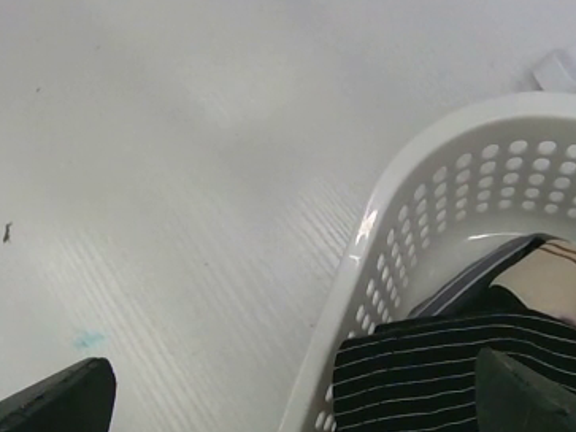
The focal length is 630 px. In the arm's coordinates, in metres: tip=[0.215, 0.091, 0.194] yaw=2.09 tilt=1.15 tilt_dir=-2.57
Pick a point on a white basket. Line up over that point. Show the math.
White basket: at (567, 165)
Where the gripper would land: (326, 400)
Error right in the picture ≈ 0.102 m
Error up in the picture ≈ 0.103 m
Picture right, in the arm's axes = (cos(yaw), sin(yaw)) = (cos(2.09), sin(2.09)) = (-0.496, 0.868)
Picture up, in the arm's axes = (-sin(yaw), cos(yaw)) = (-0.868, -0.496)
Move = error right × picture right + error up × picture up = 0.102 × (-0.496, 0.868) + 0.103 × (-0.868, -0.496) = (-0.140, 0.037) m
Goal = tip + move = (0.215, 0.091) + (-0.140, 0.037) = (0.075, 0.128) m
Length of the move = √((-0.140)² + 0.037²) = 0.145 m
Lined up before the move (within 0.02 m)? 0.145 ≥ 0.02, so no
